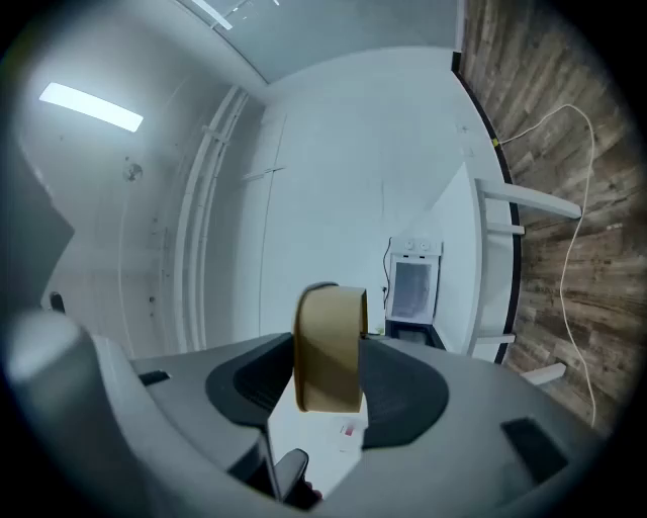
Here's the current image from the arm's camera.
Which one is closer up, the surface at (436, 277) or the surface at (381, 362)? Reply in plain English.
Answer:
It looks like the surface at (381, 362) is nearer.
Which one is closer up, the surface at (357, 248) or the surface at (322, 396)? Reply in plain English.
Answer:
It looks like the surface at (322, 396) is nearer.
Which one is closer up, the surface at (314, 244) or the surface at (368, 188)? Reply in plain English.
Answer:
It looks like the surface at (368, 188) is nearer.
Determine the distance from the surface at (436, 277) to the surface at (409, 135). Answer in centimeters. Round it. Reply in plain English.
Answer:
About 126 centimetres apart.
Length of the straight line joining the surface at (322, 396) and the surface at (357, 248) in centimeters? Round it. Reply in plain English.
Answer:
Just about 119 centimetres.
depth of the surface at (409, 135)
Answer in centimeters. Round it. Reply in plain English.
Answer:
Estimated at 104 centimetres.
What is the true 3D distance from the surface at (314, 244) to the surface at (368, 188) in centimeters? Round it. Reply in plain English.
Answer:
approx 68 centimetres
